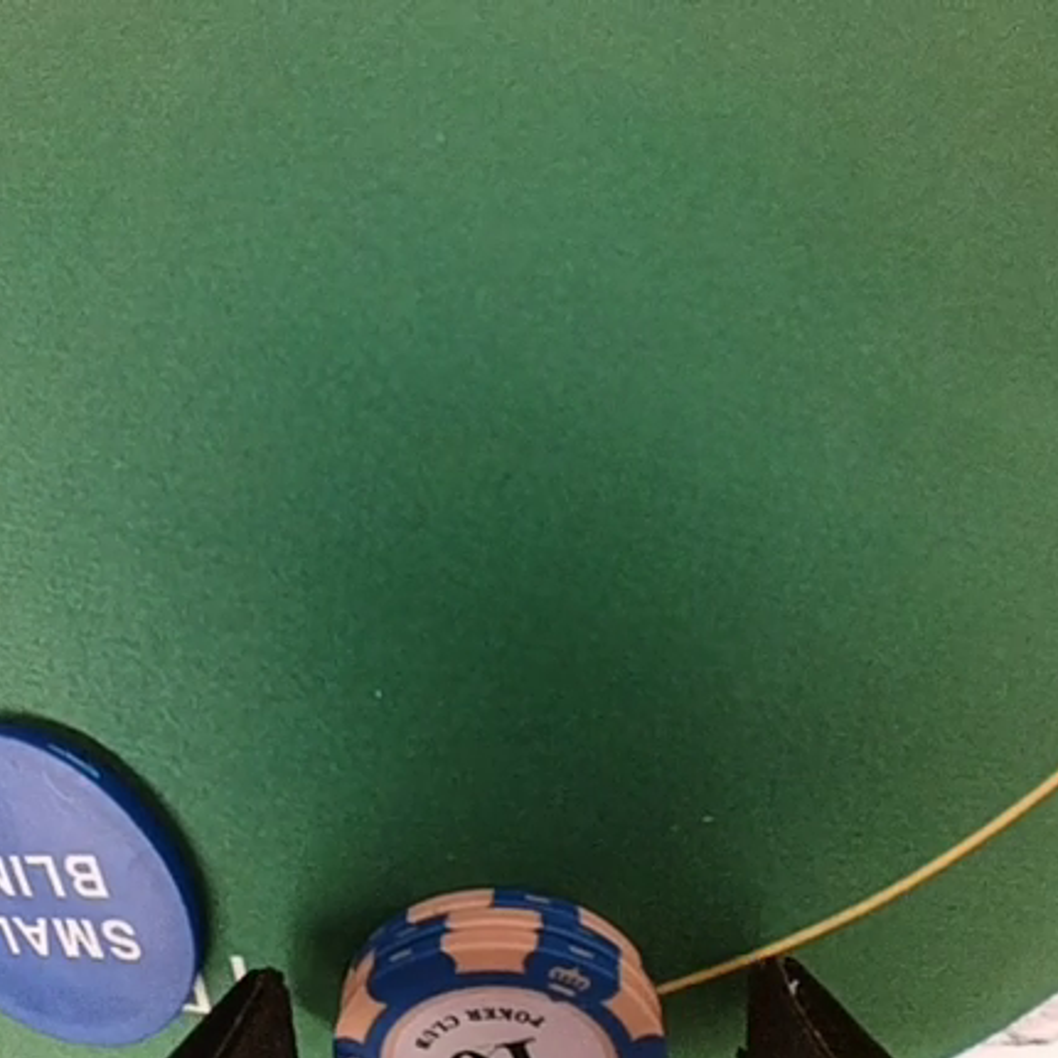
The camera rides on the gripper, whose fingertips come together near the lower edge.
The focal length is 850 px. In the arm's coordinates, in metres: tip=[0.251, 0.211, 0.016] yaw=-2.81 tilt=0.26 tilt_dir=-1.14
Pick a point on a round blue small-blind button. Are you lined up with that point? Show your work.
Round blue small-blind button: at (50, 886)
Going straight down, the gripper lands at: (523, 1013)
Offset right in the image ≈ -0.060 m
Offset up in the image ≈ 0.014 m
Image right, in the arm's axes = (cos(yaw), sin(yaw)) = (cos(-2.81), sin(-2.81)) = (-0.946, -0.326)
Image up, in the arm's axes = (-sin(yaw), cos(yaw)) = (0.326, -0.946)
Move = offset right × image right + offset up × image up = -0.060 × (-0.946, -0.326) + 0.014 × (0.326, -0.946) = (0.061, 0.006) m
Target = tip + move = (0.251, 0.211) + (0.061, 0.006) = (0.312, 0.217) m
Distance to move = √(0.061² + 0.006²) = 0.061 m
Lined up (within 0.02 m)? 0.061 ≥ 0.02, so no
